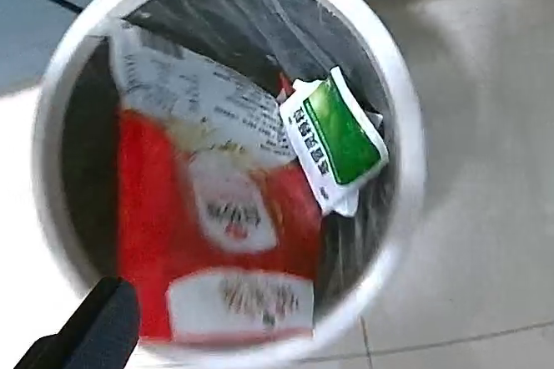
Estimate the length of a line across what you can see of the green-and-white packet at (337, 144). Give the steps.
Actual span ~ 8.2 cm
Edge pixels: (308, 81), (359, 190)
Span in pixels = sqrt((359 - 308)**2 + (190 - 81)**2) = 120 px
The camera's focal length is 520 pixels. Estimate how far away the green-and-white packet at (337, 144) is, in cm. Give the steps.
Depth = focal length * actual span / span in pixels = 520 * 8.2 / 120 = 35.5 cm
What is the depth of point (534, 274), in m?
0.507
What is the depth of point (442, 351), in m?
0.511
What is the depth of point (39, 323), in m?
0.562
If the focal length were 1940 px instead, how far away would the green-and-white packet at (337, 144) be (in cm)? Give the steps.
Depth = focal length * actual span / span in pixels = 1940 * 8.2 / 120 = 132.6 cm
